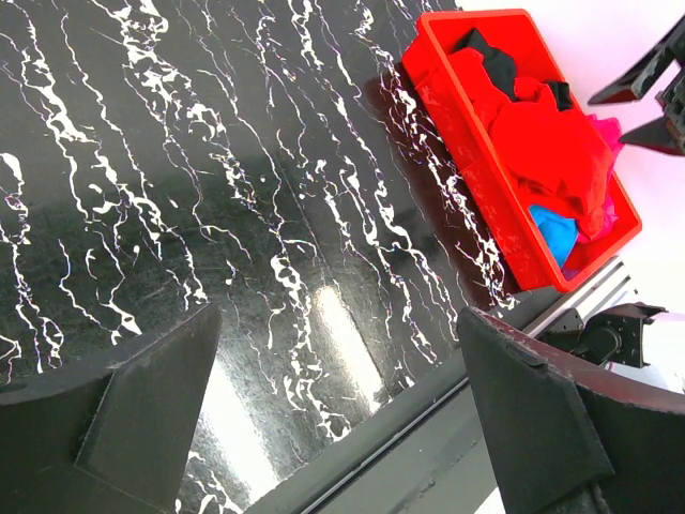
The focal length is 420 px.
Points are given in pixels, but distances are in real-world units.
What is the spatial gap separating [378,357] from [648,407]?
0.43m

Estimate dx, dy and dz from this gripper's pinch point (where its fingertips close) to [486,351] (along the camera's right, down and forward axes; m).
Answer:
(0.044, 0.008, -0.026)

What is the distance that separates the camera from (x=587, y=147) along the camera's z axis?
21.74 inches

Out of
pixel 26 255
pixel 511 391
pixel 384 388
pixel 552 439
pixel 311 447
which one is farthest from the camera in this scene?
pixel 384 388

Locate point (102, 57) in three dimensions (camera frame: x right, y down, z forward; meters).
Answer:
(-0.248, -0.209, 0.422)

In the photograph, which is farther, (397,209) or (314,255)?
(397,209)

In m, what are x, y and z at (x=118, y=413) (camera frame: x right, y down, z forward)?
(-0.046, 0.031, 0.083)

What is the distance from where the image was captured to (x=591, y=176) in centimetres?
55.2

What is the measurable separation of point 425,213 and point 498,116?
18.3 cm

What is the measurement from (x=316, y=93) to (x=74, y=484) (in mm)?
540

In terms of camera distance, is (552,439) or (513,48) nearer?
(552,439)

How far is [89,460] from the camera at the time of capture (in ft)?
0.24

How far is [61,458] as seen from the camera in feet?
0.22

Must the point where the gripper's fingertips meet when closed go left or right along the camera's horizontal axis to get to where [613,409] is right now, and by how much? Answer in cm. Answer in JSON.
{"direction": "right", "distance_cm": 4.5}

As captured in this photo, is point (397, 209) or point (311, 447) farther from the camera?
point (397, 209)

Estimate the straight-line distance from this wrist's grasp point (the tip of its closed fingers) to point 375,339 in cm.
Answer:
34.5

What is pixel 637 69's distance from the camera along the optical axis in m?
0.47

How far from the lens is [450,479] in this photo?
1.562 ft

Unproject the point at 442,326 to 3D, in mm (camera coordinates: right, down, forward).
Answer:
(127, 84, 540)

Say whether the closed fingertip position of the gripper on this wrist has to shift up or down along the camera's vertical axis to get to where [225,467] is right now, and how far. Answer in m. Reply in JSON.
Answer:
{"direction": "down", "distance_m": 0.167}

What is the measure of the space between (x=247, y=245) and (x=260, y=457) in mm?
209

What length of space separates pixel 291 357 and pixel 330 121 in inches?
12.00

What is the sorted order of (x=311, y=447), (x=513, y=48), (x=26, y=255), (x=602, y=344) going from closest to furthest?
(x=26, y=255) < (x=311, y=447) < (x=602, y=344) < (x=513, y=48)

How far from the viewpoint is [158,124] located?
16.99 inches

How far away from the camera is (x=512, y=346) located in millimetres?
106

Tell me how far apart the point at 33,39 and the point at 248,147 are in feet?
0.72

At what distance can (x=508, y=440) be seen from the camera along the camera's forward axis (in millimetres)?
107
